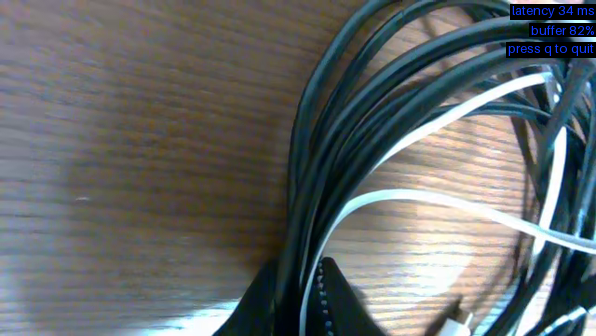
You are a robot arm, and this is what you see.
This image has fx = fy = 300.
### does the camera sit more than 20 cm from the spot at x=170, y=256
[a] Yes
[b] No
[b]

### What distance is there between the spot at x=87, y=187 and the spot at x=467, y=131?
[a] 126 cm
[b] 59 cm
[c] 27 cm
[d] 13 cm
[d]

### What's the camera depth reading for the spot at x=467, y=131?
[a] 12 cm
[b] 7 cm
[a]

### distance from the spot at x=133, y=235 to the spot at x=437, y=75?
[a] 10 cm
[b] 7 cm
[a]

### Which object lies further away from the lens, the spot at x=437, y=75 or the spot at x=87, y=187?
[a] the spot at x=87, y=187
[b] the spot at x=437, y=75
[b]

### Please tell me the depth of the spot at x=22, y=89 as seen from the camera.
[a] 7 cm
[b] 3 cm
[a]

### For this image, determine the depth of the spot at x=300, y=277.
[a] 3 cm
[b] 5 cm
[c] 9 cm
[c]

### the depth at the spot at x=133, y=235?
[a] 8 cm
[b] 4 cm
[a]

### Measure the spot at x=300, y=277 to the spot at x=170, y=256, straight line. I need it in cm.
4 cm

